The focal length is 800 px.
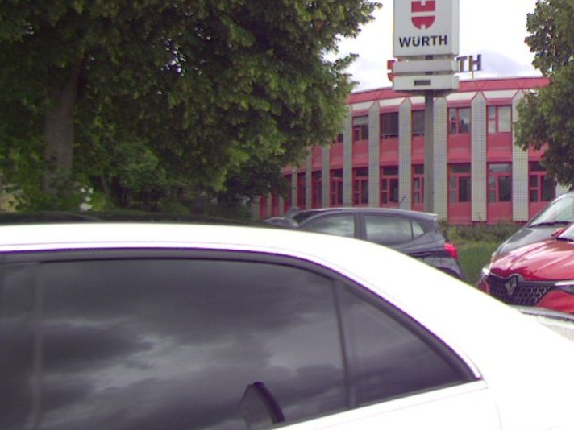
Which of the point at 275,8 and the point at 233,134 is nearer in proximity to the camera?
the point at 275,8

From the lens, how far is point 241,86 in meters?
11.9

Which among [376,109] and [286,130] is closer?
[286,130]

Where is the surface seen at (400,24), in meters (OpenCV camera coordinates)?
(3.85, -6.23, 26.88)

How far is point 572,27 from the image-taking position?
745 inches

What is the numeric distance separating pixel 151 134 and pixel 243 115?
1771 mm

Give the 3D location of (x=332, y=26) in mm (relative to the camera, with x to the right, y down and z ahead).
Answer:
(700, -2738, 12084)

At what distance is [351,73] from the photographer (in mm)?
13265

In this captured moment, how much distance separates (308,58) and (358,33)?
898mm

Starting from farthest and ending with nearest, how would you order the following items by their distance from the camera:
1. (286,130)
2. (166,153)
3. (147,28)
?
(166,153) → (286,130) → (147,28)

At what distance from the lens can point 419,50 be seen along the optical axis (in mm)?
26597

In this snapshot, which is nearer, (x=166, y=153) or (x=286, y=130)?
(x=286, y=130)

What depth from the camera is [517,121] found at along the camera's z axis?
65.8 feet

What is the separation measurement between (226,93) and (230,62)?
0.59 m

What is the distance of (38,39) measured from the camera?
39.8 feet

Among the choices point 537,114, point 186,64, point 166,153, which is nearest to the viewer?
point 186,64

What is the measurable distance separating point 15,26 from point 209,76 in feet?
9.97

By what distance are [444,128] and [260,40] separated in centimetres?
2831

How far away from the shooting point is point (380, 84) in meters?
43.7

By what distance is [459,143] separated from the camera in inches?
1569

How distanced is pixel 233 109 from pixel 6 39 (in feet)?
11.7

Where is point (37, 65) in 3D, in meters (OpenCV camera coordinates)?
(-3.37, -2.03, 12.15)

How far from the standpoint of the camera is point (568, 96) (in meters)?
17.9
